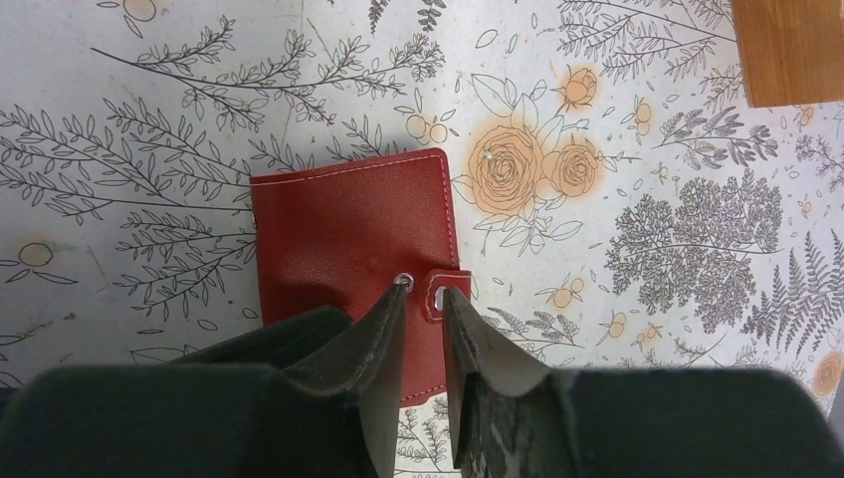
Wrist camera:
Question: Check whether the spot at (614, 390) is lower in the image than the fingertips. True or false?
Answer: True

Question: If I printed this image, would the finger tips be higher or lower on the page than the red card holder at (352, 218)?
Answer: Lower

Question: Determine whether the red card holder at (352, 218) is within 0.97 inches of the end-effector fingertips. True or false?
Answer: False

